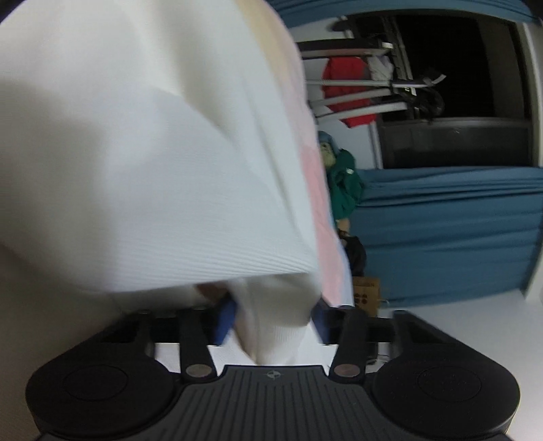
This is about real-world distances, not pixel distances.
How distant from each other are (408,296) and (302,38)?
2.17 m

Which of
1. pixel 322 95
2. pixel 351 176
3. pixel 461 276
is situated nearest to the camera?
pixel 322 95

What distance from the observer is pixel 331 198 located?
4.057 feet

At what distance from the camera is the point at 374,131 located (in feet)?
4.70

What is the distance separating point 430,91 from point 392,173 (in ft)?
2.43

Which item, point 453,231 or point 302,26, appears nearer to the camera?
point 302,26

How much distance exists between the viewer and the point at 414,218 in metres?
1.60

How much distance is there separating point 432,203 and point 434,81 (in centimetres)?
95.5

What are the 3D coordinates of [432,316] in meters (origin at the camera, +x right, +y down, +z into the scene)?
(1.351, 0.705, 1.755)

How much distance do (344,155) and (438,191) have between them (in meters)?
0.74

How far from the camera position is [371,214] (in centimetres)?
167.9

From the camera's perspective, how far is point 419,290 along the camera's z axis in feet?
6.16

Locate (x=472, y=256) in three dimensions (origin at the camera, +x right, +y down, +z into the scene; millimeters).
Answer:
(1622, 185, 1578)

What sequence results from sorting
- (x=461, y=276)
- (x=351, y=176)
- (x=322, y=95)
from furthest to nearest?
1. (x=461, y=276)
2. (x=351, y=176)
3. (x=322, y=95)

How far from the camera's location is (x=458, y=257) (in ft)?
5.33

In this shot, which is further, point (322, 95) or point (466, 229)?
point (466, 229)

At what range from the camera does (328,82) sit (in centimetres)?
87.9

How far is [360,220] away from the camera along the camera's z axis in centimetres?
173.0

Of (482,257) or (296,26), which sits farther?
(482,257)

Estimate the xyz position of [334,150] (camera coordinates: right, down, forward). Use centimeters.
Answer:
(34.6, -48.6, 136.7)

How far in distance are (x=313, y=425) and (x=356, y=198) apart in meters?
1.50

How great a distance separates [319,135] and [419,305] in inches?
66.40

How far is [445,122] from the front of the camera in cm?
132.5
